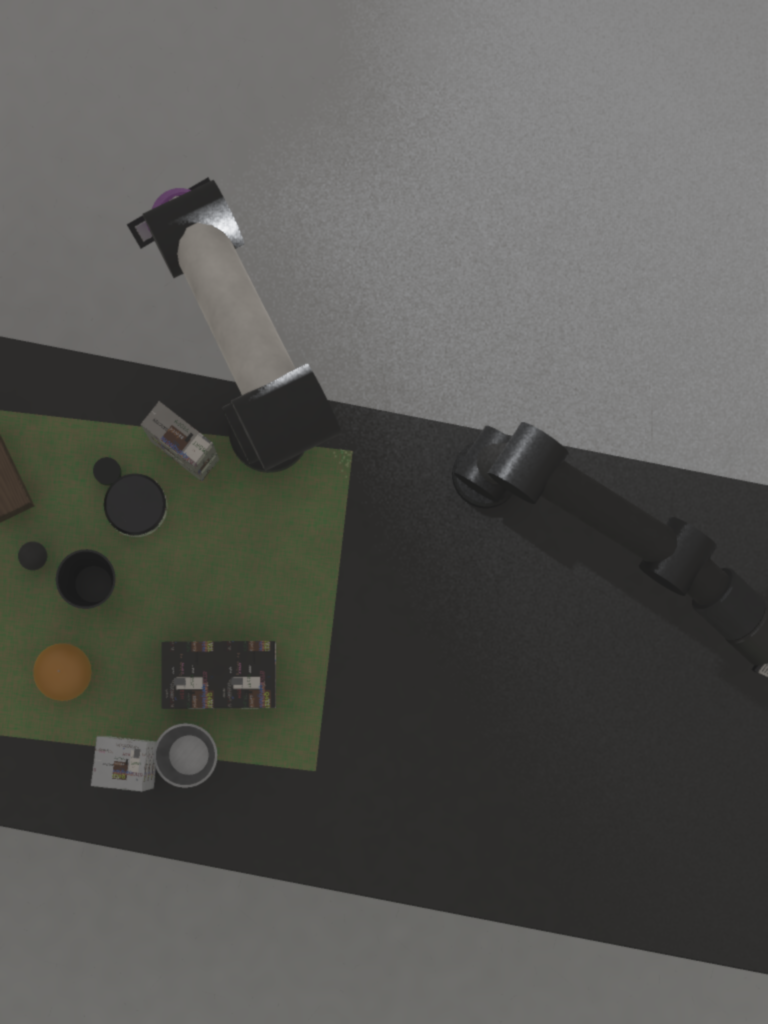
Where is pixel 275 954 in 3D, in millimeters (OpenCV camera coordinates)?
(-184, 749, 3934)

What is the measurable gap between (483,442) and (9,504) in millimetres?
648

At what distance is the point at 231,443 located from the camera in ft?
10.431

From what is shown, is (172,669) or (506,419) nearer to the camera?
(172,669)

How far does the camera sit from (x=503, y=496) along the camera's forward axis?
3178 millimetres

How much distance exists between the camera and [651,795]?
10.426 ft

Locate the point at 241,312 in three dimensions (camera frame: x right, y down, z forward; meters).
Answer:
(-0.158, -0.221, 2.572)

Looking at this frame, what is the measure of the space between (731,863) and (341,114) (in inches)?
62.34

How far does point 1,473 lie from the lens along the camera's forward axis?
123.93 inches

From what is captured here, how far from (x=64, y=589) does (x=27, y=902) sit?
1.010 meters

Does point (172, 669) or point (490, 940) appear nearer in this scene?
point (172, 669)

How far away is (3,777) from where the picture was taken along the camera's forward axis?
10.369 ft

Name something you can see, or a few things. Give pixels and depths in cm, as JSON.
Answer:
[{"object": "can", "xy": [135, 505], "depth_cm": 316.5}, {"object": "box", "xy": [218, 674], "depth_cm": 311.5}]

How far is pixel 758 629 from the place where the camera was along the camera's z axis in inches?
118.71

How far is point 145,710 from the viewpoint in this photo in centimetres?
317.3

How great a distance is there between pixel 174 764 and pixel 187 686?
0.404ft

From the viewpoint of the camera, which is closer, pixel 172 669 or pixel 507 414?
pixel 172 669

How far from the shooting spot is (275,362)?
252.2 centimetres
